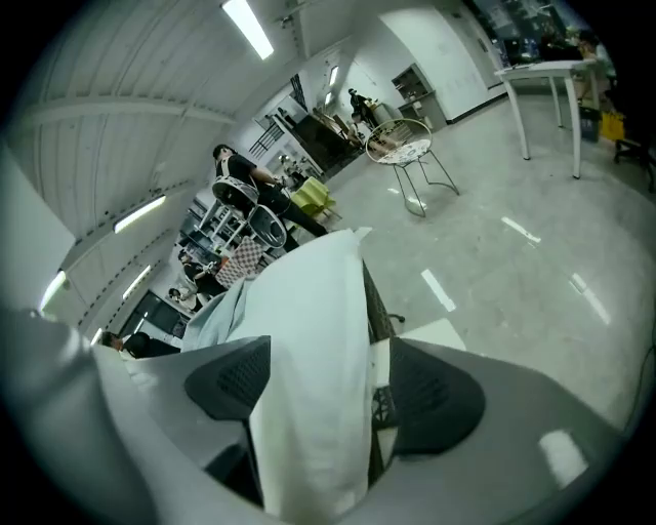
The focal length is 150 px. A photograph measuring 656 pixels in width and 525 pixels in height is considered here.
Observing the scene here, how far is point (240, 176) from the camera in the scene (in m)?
1.240

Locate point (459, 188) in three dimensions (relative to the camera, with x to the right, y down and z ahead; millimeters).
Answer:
(1153, -652, 1024)

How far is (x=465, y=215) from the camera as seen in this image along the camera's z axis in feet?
2.841

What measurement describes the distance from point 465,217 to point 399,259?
58.4 centimetres

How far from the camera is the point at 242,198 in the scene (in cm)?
132.7

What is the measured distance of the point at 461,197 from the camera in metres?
0.967

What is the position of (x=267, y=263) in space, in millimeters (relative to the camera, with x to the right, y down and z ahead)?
(-1210, -2, 3010)

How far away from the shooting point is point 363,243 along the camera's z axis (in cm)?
150.4

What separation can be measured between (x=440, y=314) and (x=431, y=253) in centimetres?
42.2

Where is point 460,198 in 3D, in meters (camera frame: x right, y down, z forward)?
(1.080, -0.523, 0.968)

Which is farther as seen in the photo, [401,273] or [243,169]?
[243,169]

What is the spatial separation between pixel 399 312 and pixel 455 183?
129.8 centimetres

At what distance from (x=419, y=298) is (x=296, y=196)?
68.27 inches

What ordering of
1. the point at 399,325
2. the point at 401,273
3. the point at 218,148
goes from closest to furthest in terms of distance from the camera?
the point at 399,325 → the point at 401,273 → the point at 218,148

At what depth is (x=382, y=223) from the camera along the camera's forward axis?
4.867 feet

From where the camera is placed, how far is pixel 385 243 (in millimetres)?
1282

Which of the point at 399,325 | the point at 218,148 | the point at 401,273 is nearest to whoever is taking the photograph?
the point at 399,325

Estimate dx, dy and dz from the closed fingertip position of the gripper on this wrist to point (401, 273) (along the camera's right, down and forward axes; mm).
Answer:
(515, 17, 892)

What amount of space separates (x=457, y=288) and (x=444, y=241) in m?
0.368

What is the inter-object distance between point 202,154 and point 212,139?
0.406m

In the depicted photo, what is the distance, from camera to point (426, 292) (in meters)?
0.791

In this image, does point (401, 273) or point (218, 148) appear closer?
point (401, 273)

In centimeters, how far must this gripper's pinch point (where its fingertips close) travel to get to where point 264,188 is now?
164.5

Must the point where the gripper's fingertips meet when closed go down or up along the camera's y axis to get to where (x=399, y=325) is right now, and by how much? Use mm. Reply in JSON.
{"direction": "down", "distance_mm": 298}

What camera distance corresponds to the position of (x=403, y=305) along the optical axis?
85.2cm

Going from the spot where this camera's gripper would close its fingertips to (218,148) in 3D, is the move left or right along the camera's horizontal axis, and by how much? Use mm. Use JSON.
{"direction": "left", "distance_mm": 1146}
